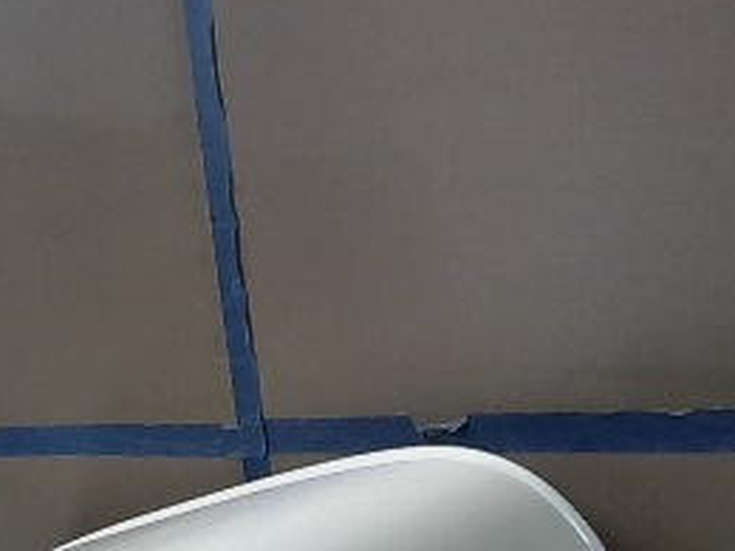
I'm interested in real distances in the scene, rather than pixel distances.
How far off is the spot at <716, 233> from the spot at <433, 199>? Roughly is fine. 7 cm
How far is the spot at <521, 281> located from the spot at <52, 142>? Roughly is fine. 16 cm
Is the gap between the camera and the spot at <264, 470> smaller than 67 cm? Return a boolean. True
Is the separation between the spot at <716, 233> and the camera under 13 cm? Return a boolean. False
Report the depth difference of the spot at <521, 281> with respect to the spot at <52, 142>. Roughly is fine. -9 cm
